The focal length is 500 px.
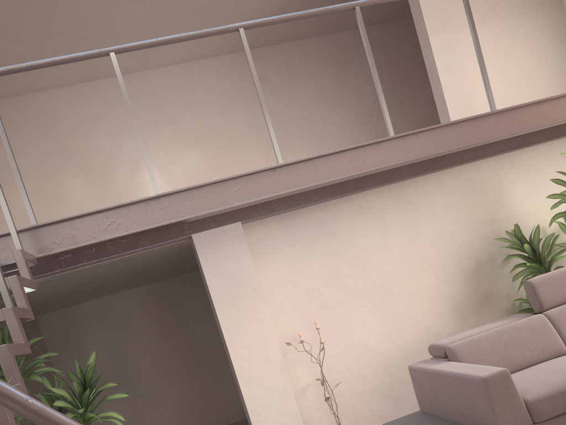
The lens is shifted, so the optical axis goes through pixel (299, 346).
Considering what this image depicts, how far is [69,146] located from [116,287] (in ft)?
5.28

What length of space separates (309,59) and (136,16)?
217cm

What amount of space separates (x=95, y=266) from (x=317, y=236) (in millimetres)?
1827

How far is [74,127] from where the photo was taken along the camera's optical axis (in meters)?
5.52

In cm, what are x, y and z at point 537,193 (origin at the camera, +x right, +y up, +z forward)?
(224, 144, 472)

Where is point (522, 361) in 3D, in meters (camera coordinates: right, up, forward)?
(1.54, -0.10, 3.46)

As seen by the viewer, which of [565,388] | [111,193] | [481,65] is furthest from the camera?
[111,193]

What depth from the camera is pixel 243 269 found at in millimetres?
3971

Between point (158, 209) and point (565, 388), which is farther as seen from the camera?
point (158, 209)

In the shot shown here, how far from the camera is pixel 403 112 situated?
633 centimetres

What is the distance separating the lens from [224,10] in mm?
4996

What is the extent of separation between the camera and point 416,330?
450cm

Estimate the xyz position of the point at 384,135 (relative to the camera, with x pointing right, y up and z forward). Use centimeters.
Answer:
(106, 264, 629)

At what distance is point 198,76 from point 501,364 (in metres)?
4.74

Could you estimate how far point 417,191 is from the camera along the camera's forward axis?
446cm

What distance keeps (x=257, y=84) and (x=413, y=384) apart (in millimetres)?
2393

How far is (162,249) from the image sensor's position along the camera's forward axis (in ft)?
13.6

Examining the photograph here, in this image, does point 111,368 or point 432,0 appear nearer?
point 432,0

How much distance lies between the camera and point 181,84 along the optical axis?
5.75 m

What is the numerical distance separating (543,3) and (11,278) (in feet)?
17.3

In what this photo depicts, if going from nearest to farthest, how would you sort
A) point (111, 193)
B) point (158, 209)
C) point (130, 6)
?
1. point (158, 209)
2. point (130, 6)
3. point (111, 193)

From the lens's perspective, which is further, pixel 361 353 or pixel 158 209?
pixel 361 353

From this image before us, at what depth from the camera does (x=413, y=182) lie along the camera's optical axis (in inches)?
175
